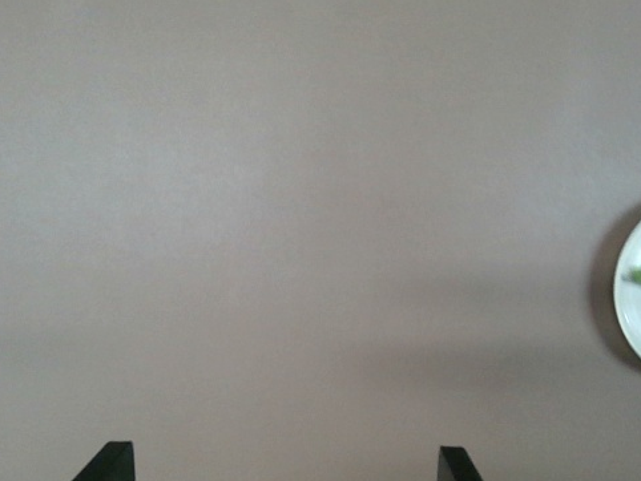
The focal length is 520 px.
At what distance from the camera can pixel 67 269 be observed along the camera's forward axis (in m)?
0.54

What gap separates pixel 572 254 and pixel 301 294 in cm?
28.5

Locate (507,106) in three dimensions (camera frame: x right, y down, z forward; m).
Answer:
(0.188, -0.134, 0.529)

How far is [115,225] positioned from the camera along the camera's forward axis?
1.758 ft

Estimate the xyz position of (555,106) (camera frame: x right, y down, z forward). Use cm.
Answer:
(23.7, -13.4, 52.8)

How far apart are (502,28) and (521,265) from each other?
9.38 inches

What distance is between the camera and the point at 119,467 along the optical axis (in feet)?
0.44

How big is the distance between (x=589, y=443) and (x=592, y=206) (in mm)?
254

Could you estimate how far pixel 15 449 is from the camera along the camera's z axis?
1.787ft

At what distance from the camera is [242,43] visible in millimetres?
529

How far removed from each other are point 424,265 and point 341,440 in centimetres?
20.9

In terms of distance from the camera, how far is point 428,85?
0.53m

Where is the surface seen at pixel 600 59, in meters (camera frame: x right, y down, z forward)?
(0.280, -0.181, 0.526)

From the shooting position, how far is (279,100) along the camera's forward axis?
20.87 inches

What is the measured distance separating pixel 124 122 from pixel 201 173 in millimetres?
93

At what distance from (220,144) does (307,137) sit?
0.09 metres

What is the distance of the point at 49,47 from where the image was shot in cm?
53.0

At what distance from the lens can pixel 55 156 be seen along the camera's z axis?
53.4cm
